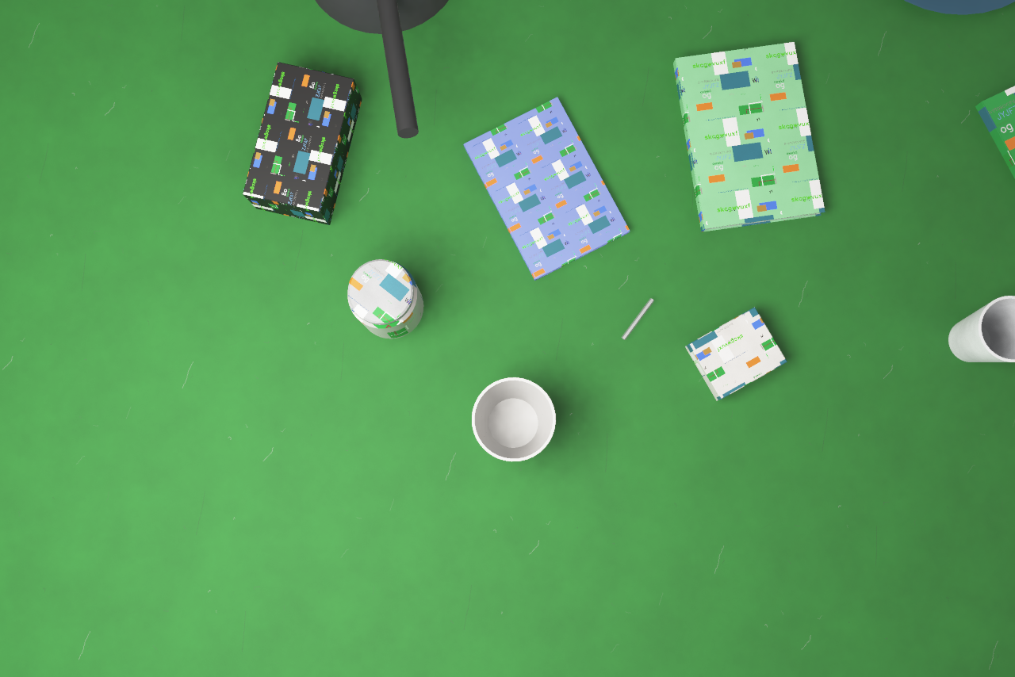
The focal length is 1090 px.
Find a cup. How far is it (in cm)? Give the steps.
Pixel: (513, 419)
Opposite edges: (472, 419), (555, 419)
Span in pixels = 555 - 472 = 83 px
Actual span: about 8.9 cm
Depth = focal length * actual span / span in pixels = 1090 * 8.9 / 83 = 116.9 cm
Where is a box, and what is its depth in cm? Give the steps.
Pixel: (736, 353)
Opposite edges: (701, 373), (770, 334)
Span in pixels = sqrt((770 - 701)^2 + (373 - 334)^2) = 79 px
Actual span: about 8.9 cm
Depth = focal length * actual span / span in pixels = 1090 * 8.9 / 79 = 122.8 cm
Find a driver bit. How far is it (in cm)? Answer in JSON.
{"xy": [637, 319], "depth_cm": 124.1}
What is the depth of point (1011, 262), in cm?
125.4
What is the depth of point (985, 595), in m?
1.21
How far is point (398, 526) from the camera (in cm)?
121.8
